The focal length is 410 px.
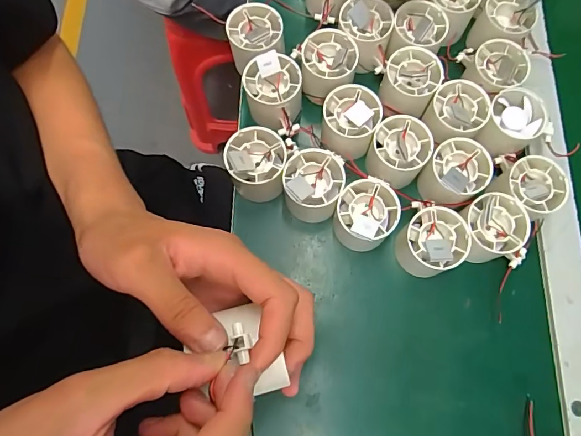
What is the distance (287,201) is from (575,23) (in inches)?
17.75

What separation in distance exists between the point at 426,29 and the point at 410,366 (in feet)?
1.039

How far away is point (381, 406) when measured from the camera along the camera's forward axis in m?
0.345

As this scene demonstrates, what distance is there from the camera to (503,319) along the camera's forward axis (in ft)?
1.174

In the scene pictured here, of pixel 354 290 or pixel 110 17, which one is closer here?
pixel 354 290

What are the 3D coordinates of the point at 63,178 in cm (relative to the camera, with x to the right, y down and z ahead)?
(-14.9, -2.6, 28.2)

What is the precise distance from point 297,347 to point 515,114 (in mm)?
304

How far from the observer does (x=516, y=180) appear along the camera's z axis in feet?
1.155

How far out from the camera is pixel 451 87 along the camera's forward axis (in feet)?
1.226

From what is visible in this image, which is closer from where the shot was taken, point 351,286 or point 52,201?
point 52,201

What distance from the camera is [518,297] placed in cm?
36.2

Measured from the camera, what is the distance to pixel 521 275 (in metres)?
0.366

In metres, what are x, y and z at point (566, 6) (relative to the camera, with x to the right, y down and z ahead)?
(0.349, -0.266, 0.484)

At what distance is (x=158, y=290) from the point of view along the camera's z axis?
0.708 ft

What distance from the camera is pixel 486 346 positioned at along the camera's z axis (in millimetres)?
351

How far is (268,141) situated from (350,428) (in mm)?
258

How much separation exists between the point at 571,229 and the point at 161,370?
380 mm

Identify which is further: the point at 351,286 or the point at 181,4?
the point at 181,4

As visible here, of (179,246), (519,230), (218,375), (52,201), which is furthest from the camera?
(519,230)

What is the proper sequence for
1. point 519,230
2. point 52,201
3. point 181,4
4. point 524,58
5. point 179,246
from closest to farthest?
1. point 179,246
2. point 52,201
3. point 519,230
4. point 524,58
5. point 181,4

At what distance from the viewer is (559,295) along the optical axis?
1.196ft

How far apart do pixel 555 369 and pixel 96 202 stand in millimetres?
393

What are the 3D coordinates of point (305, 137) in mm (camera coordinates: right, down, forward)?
(16, -81, 411)
